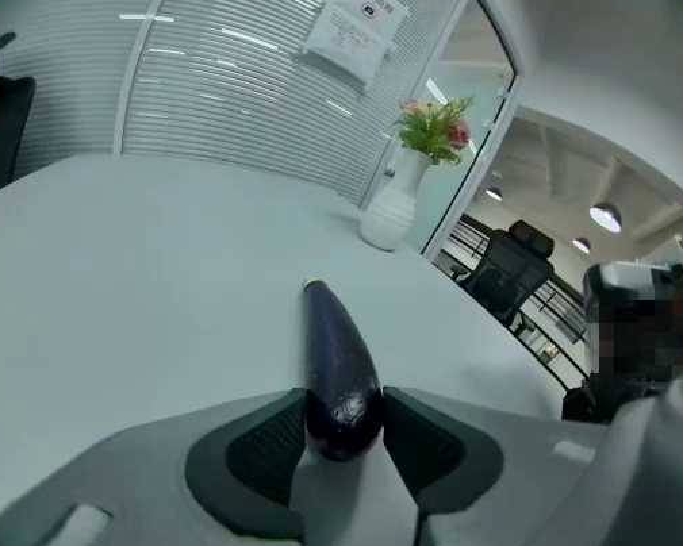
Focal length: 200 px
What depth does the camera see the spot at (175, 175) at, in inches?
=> About 15.7 inches
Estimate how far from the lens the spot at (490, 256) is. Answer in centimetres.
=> About 129.3 centimetres
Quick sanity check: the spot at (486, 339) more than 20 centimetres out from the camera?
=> Yes
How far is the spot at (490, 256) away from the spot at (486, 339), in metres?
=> About 1.360 metres
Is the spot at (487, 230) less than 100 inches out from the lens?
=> Yes
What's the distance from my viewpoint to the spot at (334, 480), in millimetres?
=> About 76 millimetres
